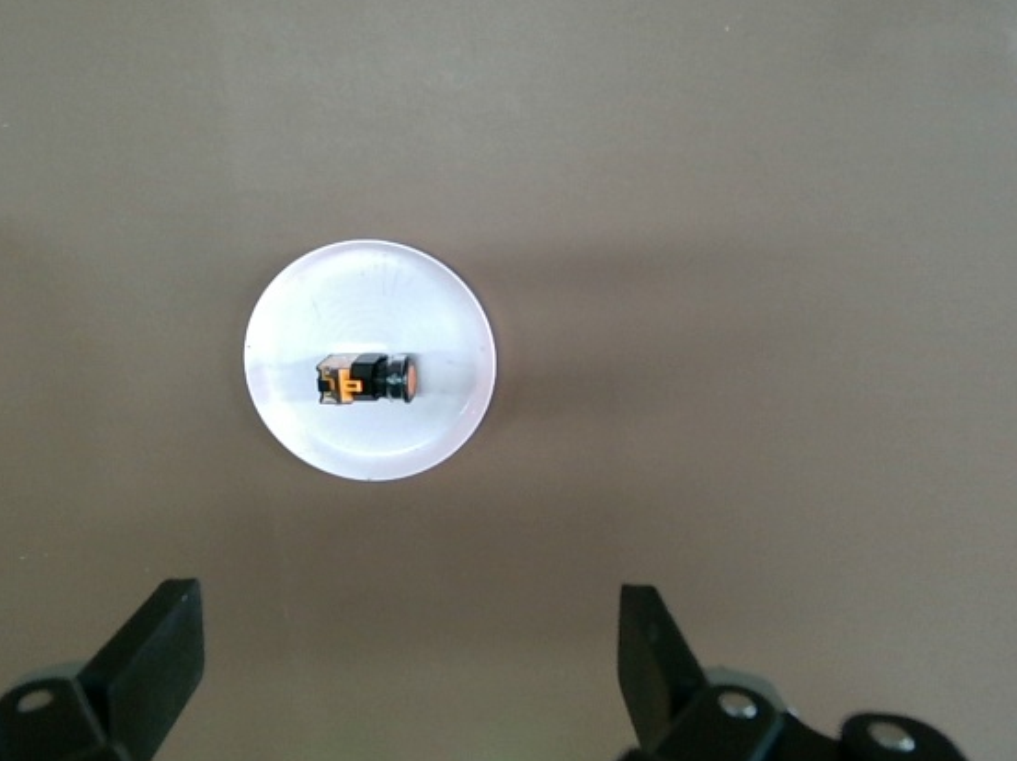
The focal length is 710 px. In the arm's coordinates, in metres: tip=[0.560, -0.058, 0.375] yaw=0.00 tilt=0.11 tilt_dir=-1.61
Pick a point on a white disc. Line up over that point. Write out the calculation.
White disc: at (368, 295)
Spot straight below the gripper: (446, 308)
Gap right in the picture ≈ -0.058 m
Gap up in the picture ≈ 0.011 m
Picture right, in the arm's axes = (cos(yaw), sin(yaw)) = (cos(0.00), sin(0.00)) = (1.000, 0.000)
Picture up, in the arm's axes = (-sin(yaw), cos(yaw)) = (0.000, 1.000)
Move = gap right * picture right + gap up * picture up = -0.058 * (1.000, 0.000) + 0.011 * (0.000, 1.000) = (-0.058, 0.011) m
New position = tip + move = (0.560, -0.058) + (-0.058, 0.011) = (0.502, -0.047) m
Distance to move = sqrt((-0.058)^2 + 0.011^2) = 0.059 m
Lined up already (within 0.02 m)? 0.059 >= 0.02, so no
